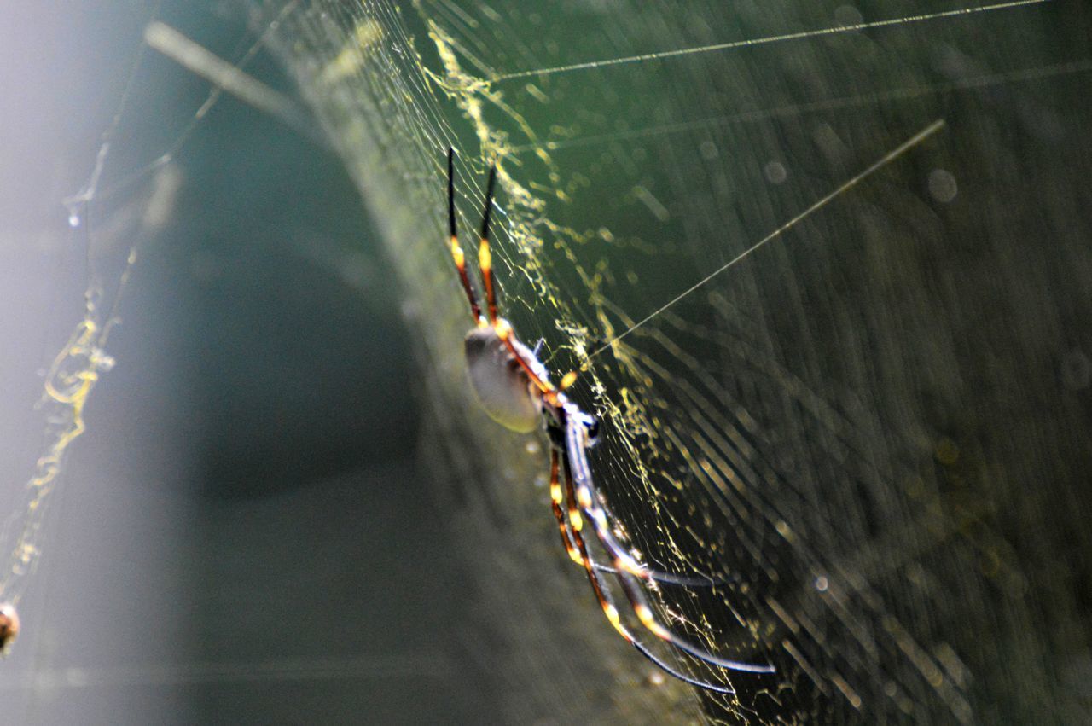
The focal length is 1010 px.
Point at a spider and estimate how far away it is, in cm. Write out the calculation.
Position in the image: (570, 444)
Opposite edges: (448, 152), (693, 685)
Apparent size = sqrt((693 - 448)^2 + (685 - 152)^2) = 587 px
True size: about 7.5 cm
Depth = focal length * true size / apparent size = 1010 * 7.5 / 587 = 12.9 cm
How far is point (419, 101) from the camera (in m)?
0.174
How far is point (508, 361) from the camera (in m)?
0.128
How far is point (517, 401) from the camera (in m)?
0.128
